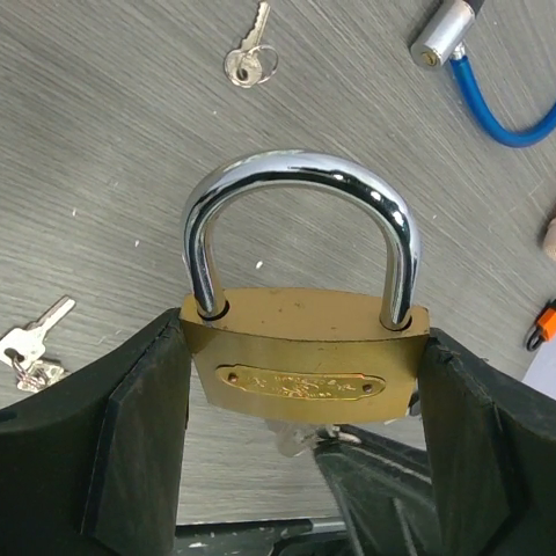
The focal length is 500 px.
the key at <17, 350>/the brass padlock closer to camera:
The brass padlock.
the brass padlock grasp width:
2.2 inches.
